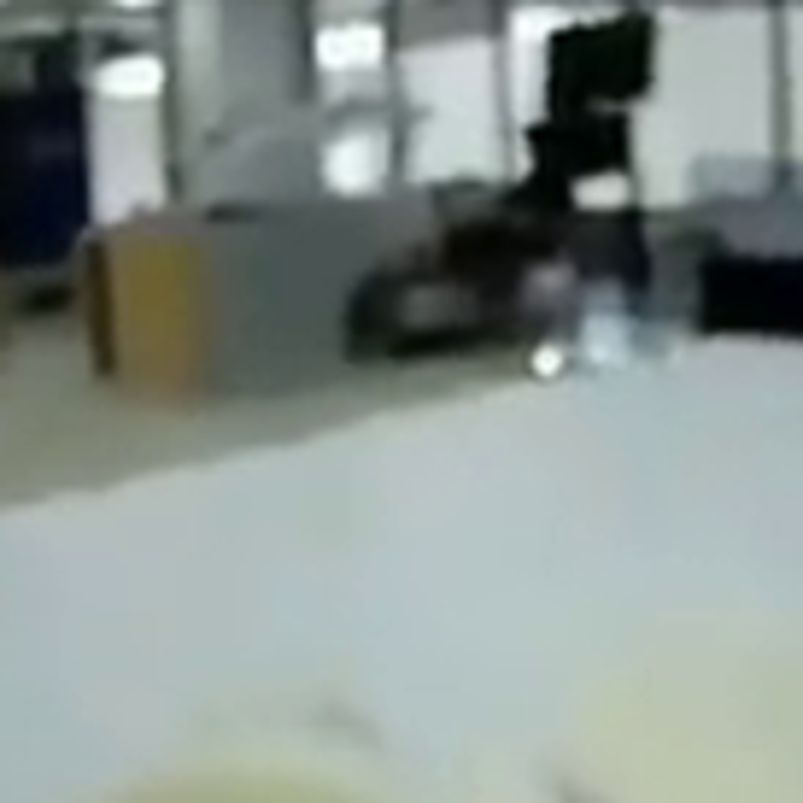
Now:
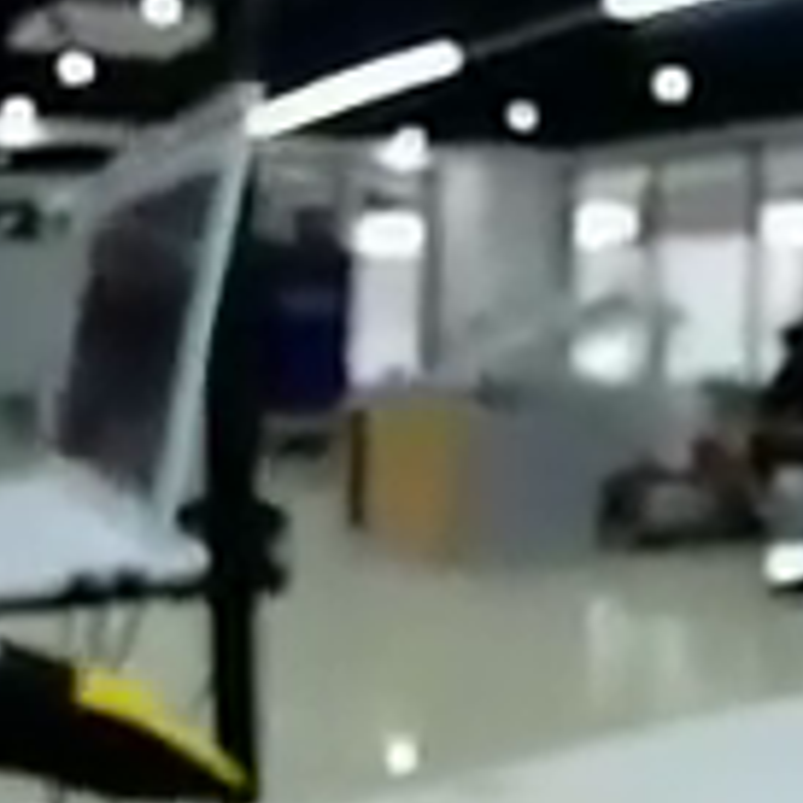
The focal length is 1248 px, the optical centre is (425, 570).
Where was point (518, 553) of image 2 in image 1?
[271, 377]
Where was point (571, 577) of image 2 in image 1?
[328, 394]
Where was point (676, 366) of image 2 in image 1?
[419, 167]
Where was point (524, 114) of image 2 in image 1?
out of view
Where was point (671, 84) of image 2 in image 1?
out of view
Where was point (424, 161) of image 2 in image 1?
out of view
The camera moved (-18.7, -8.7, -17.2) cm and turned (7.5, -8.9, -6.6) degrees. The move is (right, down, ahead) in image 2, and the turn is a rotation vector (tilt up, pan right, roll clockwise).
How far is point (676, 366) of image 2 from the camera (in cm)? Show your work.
Match in image 1: (419, 167)
Lens distortion: too large to triangulate
Depth by eye ≈ 569.5 cm
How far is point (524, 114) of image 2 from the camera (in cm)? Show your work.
Match in image 1: out of view, so can't triangulate
Depth by eye ≈ 596.0 cm
